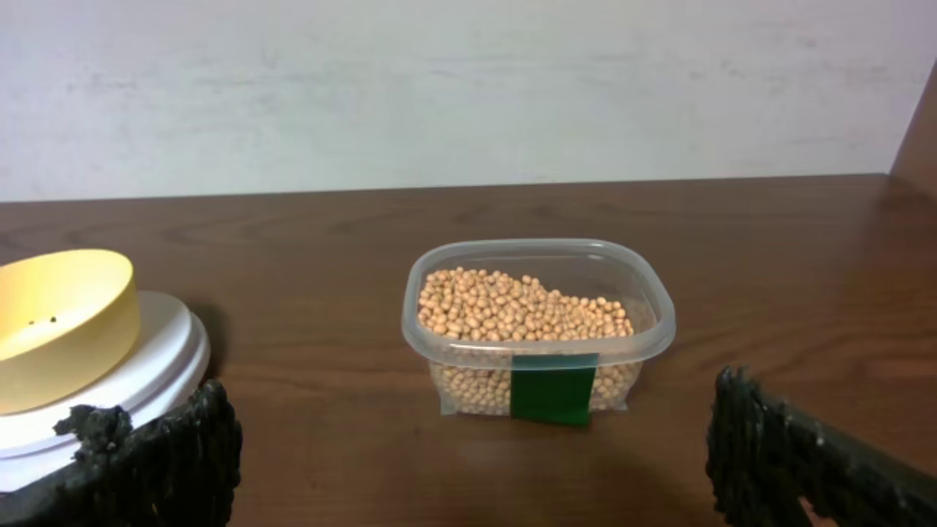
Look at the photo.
Do we move right or left to line up with the white scale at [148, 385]?
(1) right (2) left

(2)

remaining fingertip advance to the white scale?
(1) 0.15 metres (2) 0.08 metres

(1)

How far sideways must you move the gripper to be aligned with the pale yellow bowl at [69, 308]?
(1) right 0.27 metres (2) left 0.27 metres

(2)

how far ahead along the gripper direction is the green label
(1) 0.14 metres (2) 0.23 metres

(1)

Report the distance the pale yellow bowl lies ahead of the fingertips along the gripper's heading.
(1) 0.21 metres (2) 0.59 metres (3) 0.35 metres

(1)

